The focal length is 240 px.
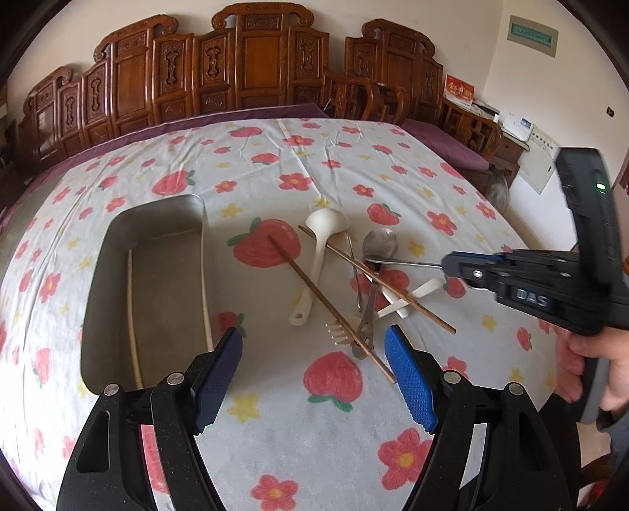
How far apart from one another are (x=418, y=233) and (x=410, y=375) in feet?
0.901

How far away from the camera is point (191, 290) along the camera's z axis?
22.3 cm

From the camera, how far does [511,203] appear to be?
4.360ft

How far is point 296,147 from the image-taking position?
1.491ft

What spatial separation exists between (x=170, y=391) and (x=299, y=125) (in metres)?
0.639

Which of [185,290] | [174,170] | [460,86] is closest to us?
[185,290]

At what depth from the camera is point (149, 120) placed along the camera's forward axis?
86.2 centimetres

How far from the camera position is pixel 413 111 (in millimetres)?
1199

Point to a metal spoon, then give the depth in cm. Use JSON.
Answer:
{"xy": [379, 242], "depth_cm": 27.5}

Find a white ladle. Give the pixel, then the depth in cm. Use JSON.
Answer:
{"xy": [320, 244], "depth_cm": 26.4}

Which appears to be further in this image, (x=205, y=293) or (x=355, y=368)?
(x=355, y=368)

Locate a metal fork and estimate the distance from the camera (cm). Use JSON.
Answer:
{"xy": [405, 261], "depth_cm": 28.1}

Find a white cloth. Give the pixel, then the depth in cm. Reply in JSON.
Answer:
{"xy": [314, 165], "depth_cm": 40.8}

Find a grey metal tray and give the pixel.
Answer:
(98, 283)

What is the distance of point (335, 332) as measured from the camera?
21.6 centimetres

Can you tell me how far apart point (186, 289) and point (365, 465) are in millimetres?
233

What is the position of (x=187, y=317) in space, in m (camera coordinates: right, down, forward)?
(-0.120, 0.048, 0.204)

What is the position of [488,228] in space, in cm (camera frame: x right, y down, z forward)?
(32.5, -7.4, 36.3)

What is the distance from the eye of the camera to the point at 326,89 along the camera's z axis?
994mm

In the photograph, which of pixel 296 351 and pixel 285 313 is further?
pixel 285 313

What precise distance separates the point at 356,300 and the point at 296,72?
1.264 meters

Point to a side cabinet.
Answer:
[507,145]

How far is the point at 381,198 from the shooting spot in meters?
0.364
